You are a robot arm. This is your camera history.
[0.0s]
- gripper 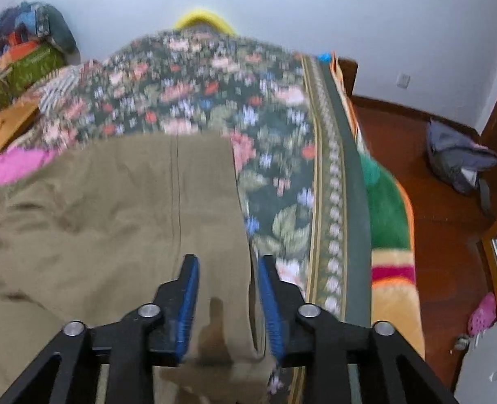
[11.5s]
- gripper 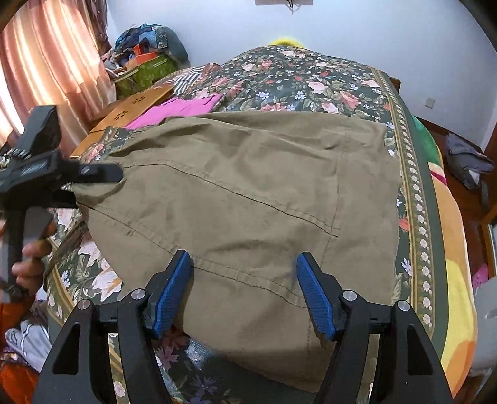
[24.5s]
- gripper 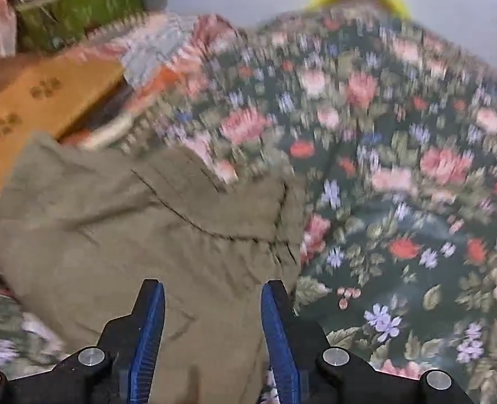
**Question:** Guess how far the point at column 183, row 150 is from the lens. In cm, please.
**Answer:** Approximately 30.6 centimetres

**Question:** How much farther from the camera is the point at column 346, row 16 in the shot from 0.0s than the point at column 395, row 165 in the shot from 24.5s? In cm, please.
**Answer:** 65.7 centimetres

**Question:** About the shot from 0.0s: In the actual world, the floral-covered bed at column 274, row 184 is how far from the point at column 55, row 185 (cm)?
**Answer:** Approximately 26.4 centimetres

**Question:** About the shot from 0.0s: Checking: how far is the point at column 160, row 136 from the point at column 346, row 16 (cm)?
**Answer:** Approximately 136.0 centimetres

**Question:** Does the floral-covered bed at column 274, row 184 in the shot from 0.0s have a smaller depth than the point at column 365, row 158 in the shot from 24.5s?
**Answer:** Yes

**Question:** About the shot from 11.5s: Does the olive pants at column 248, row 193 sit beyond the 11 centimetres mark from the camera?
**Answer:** Yes

